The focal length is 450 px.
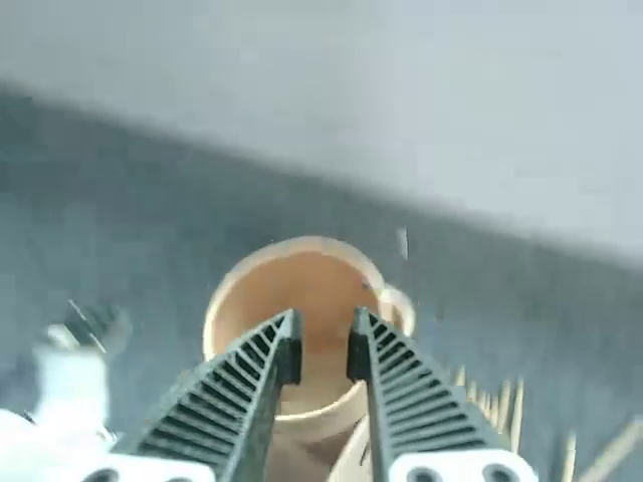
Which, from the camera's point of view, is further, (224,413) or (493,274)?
(493,274)

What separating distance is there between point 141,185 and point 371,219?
26.9 cm

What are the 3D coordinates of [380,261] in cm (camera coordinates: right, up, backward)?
(4.2, -1.9, -42.4)

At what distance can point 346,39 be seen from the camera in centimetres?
33.5

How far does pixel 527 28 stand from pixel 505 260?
0.199m

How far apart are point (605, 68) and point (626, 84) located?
0.019 metres

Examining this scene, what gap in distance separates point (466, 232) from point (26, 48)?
0.485 m

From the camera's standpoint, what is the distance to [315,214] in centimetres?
46.5

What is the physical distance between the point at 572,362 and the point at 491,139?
0.183 m

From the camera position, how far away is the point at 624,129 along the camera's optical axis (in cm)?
31.4

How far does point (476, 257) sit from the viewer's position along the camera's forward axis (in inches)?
16.38

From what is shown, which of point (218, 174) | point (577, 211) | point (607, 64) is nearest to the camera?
point (607, 64)

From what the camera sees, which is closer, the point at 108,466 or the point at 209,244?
the point at 108,466

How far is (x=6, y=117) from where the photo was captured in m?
0.623

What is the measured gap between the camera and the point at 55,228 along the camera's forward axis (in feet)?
1.614

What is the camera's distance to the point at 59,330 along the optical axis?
0.415 meters

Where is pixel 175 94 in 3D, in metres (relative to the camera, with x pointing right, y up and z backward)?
(-0.156, 0.143, -0.445)

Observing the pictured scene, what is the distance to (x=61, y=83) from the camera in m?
0.494

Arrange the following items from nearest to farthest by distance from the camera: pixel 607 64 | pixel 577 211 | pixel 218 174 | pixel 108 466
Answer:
pixel 108 466 < pixel 607 64 < pixel 577 211 < pixel 218 174

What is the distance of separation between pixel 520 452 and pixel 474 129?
0.239 m

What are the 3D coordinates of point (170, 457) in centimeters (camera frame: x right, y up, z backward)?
(-2.8, -3.7, -7.9)

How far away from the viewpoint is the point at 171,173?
52.6 cm

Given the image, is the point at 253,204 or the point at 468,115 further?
the point at 253,204
